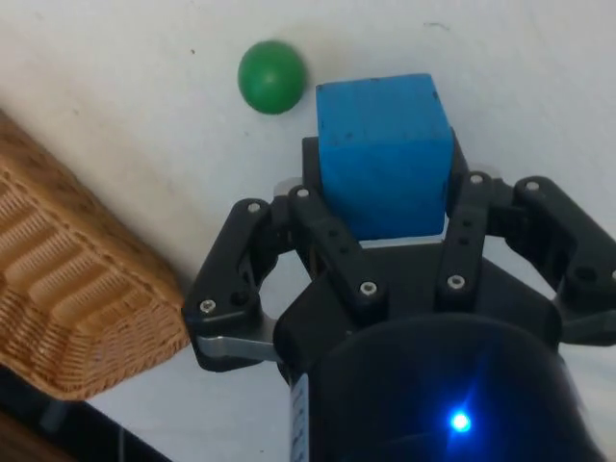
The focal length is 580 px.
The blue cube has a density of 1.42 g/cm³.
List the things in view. Gripper, blue cube, green ball, woven basket
Check: pixel (212, 395) nearer than 0.3 m to camera? No
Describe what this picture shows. A black robotic gripper holds a blue cube above a white surface, with a green ball and a brown woven basket nearby.
Which has the larger depth value, pixel (241, 151) or pixel (237, 21)? pixel (241, 151)
i need the depth for the basket @ (86, 288)
I need it in meters. Number only. 0.522
distance pixel (543, 115) and the basket @ (86, 288)
I need it in meters. Number only. 0.396
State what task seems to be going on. The gripper seems to be picking up or moving a blue cube.
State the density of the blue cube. The density of the blue cube is 1.42 g/cm³.
